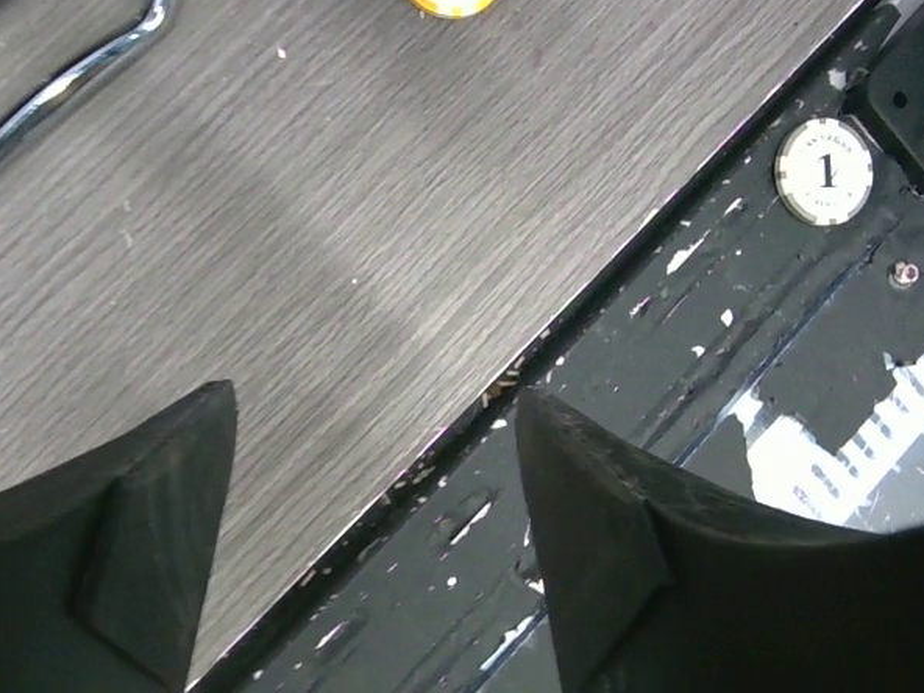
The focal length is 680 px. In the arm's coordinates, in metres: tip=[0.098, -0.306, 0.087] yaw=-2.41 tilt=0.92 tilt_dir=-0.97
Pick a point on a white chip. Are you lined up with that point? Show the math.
White chip: pixel (824, 158)
Where the gripper would land if it went straight down: (334, 384)
Offset right in the picture ≈ 0.183 m
Offset up in the picture ≈ 0.083 m
Picture right, in the arm's axes = (cos(yaw), sin(yaw)) = (cos(-2.41), sin(-2.41)) = (-0.744, -0.668)
Picture up, in the arm's axes = (-sin(yaw), cos(yaw)) = (0.668, -0.744)
Move = offset right × picture right + offset up × picture up = 0.183 × (-0.744, -0.668) + 0.083 × (0.668, -0.744) = (-0.081, -0.184) m
Goal = tip + move = (0.098, -0.306) + (-0.081, -0.184) = (0.017, -0.490) m
Length of the move = √((-0.081)² + (-0.184)²) = 0.201 m
Lined up (within 0.02 m)? 0.201 ≥ 0.02, so no
